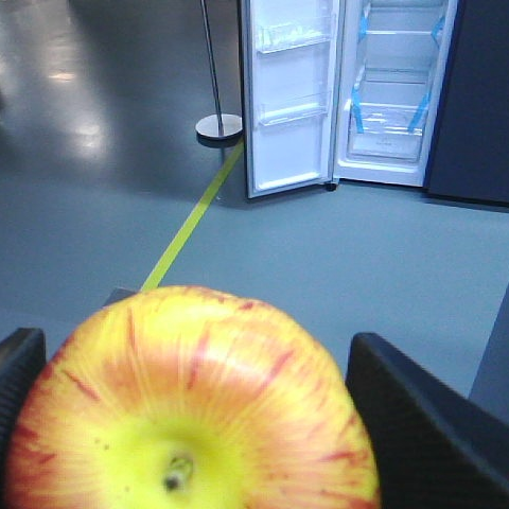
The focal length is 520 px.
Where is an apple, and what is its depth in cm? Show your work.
Location: (191, 408)
Endpoints: (28, 397), (349, 397)
Size in the image = 349 - 28 = 321 px
Actual size: about 5.8 cm
Distance = focal length * actual size / size in the image = 520 * 5.8 / 321 = 9.4 cm
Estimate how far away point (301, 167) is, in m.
2.178
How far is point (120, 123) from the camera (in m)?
3.060
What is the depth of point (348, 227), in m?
2.058
